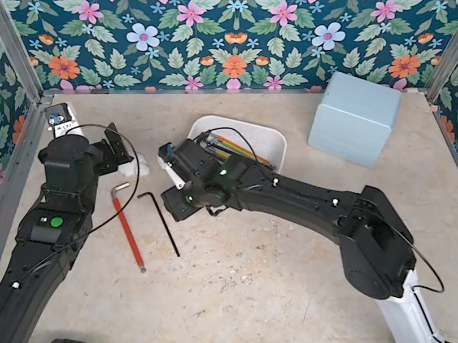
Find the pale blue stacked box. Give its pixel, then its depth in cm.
(356, 119), 94.9 cm
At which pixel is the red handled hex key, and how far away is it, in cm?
(116, 202), 99.4 cm
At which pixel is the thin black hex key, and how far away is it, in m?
(162, 218), 0.968 m
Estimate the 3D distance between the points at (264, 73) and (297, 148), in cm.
26.3
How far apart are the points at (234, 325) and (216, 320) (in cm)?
3.6
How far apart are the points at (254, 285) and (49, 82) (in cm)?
83.2
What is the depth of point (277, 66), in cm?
119.7
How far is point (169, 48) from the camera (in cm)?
115.5
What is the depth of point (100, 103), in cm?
121.5
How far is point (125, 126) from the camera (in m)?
1.154
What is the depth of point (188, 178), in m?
0.728
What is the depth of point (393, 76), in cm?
123.4
